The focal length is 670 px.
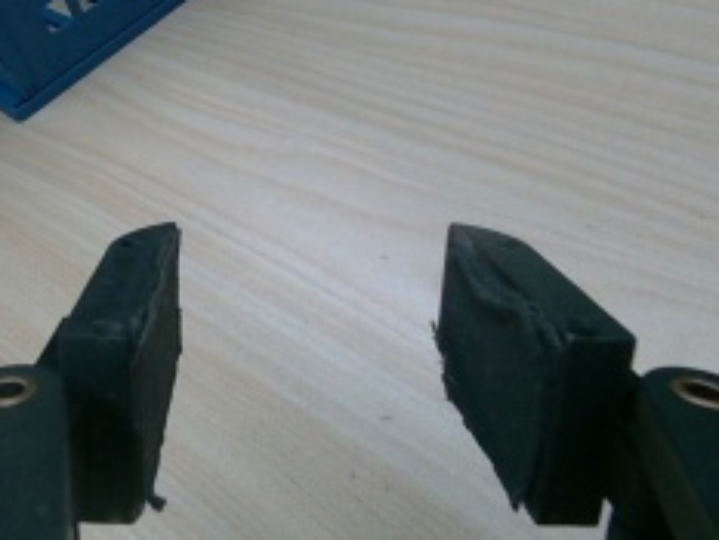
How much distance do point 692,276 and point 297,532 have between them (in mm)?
123

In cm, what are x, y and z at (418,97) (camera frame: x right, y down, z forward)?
(2.1, -6.3, 24.7)

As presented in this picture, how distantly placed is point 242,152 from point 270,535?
0.13 m

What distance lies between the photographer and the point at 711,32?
0.25 m

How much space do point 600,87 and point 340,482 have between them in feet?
0.53

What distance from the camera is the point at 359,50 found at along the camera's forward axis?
0.27 m

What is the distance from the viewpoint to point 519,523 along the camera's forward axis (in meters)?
0.16

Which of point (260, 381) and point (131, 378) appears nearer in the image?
point (131, 378)

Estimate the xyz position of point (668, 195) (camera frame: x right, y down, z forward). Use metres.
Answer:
(0.089, -0.022, 0.211)

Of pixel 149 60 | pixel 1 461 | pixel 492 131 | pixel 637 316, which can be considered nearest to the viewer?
pixel 1 461

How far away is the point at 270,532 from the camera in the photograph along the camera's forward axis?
15.9cm

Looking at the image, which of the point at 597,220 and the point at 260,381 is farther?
the point at 597,220

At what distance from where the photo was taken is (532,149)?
8.92 inches

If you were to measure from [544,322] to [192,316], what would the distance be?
13.9cm

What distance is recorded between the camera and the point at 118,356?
6.9cm

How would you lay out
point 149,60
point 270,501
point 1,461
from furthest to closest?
point 149,60, point 270,501, point 1,461

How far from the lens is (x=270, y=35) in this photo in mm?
280

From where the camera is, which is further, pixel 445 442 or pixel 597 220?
pixel 597 220

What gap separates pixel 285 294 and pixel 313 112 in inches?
3.22

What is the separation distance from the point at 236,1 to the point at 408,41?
0.09m

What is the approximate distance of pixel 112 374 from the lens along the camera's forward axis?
0.230 ft

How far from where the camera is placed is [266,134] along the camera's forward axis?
0.24m

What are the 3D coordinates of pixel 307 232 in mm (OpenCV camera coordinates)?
(-17, -12, 213)
